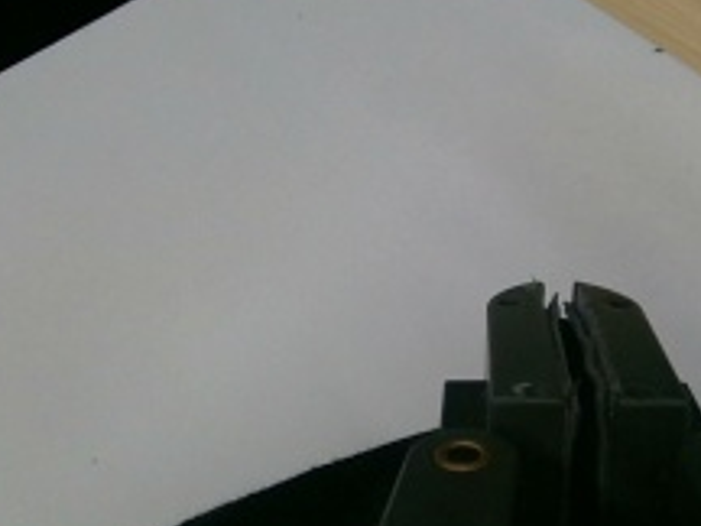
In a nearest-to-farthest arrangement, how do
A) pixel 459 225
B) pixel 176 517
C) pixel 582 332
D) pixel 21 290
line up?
pixel 582 332 → pixel 176 517 → pixel 459 225 → pixel 21 290

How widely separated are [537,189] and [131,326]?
15.0 centimetres

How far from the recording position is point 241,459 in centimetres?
22.3

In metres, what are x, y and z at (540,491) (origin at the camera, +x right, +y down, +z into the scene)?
(0.022, 0.026, 0.078)

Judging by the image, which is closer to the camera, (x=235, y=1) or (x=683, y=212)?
(x=683, y=212)

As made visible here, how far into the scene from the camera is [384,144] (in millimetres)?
277

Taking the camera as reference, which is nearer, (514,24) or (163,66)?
(514,24)

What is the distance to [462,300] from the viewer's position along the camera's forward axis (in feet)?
0.76

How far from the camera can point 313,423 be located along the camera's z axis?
0.22 m

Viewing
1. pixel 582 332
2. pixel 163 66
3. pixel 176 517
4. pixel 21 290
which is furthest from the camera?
pixel 163 66

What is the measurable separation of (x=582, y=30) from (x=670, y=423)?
0.24 m

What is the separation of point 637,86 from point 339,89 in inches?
4.75

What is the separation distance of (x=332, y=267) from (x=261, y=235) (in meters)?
0.03

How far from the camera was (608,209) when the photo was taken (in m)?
0.23

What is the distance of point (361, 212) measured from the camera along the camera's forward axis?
0.26 m

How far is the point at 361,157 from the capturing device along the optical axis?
0.909ft

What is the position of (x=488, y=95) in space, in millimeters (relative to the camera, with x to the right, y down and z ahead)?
(55, -66, 276)

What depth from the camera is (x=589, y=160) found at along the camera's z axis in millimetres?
245

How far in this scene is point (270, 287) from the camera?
255mm

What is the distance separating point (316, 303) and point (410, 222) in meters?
0.04

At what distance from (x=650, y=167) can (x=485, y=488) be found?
20.3cm

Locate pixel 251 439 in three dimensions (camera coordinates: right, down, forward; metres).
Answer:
(-0.030, 0.055, 0.226)

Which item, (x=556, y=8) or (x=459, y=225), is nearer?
(x=459, y=225)
